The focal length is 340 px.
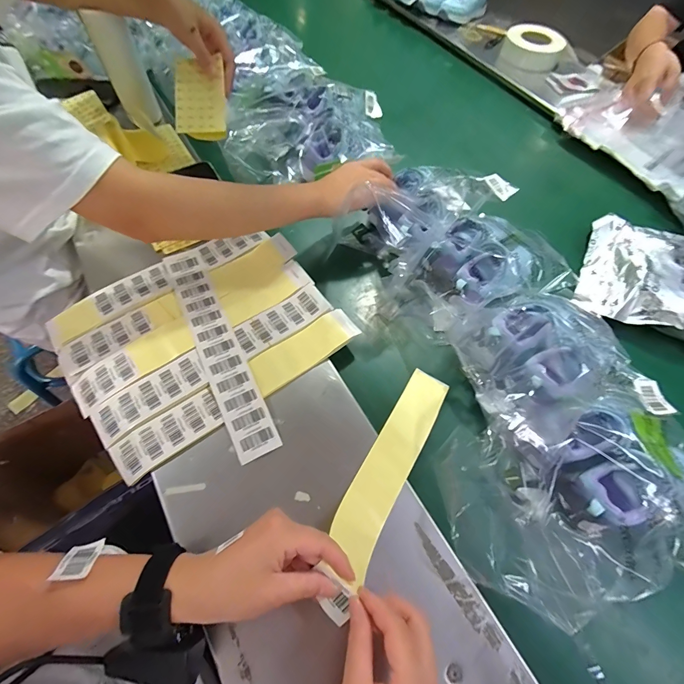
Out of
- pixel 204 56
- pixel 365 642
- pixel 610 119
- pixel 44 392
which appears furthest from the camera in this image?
pixel 44 392

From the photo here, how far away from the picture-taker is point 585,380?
0.40 metres

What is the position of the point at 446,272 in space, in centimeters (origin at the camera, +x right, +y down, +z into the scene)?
(15.2, -10.2, 49.1)

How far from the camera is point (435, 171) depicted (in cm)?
55.6

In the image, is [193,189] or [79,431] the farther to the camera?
[79,431]

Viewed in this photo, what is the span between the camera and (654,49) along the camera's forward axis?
2.192 feet

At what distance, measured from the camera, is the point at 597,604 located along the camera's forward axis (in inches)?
13.19

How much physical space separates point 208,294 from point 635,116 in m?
0.93

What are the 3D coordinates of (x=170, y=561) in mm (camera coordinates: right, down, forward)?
(-146, 187, 287)

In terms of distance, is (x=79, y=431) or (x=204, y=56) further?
(x=79, y=431)

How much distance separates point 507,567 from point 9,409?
1.42m

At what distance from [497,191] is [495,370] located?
287 mm

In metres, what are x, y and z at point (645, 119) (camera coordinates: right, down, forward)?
(0.633, -0.464, 0.702)

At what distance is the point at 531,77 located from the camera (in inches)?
33.57

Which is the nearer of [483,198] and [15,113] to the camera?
[15,113]

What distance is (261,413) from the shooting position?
40.4 cm

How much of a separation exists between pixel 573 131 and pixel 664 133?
0.578 ft

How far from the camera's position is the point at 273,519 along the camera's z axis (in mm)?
285

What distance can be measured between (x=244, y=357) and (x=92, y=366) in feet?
0.62

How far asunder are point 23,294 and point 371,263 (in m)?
0.54

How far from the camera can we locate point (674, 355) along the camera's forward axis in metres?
0.52

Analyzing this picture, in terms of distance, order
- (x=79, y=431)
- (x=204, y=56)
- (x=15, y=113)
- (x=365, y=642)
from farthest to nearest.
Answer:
1. (x=79, y=431)
2. (x=204, y=56)
3. (x=15, y=113)
4. (x=365, y=642)

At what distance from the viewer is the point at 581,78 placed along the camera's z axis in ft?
2.71
